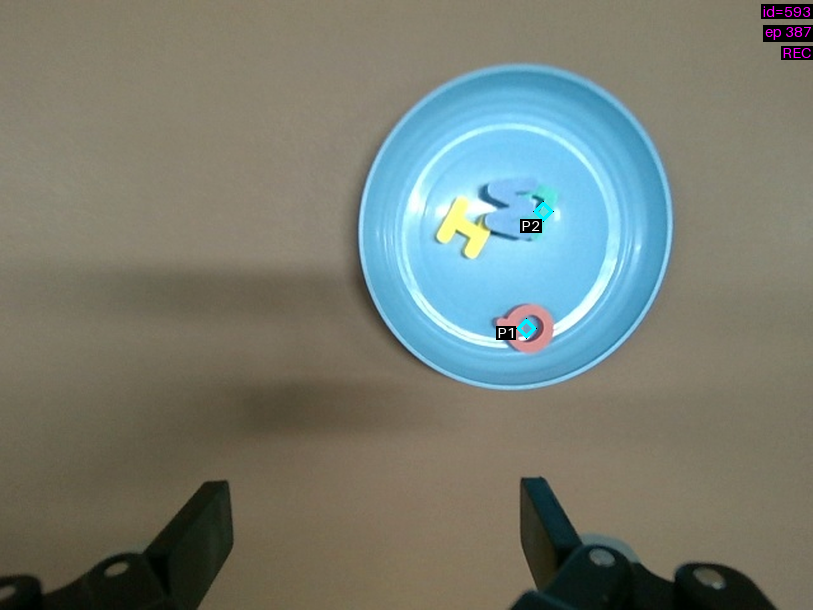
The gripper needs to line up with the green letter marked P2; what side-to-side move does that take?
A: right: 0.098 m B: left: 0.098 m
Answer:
A: right: 0.098 m
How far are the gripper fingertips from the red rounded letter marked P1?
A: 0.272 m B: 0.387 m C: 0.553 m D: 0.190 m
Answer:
D: 0.190 m
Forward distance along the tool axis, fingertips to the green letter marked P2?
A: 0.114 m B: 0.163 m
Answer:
B: 0.163 m
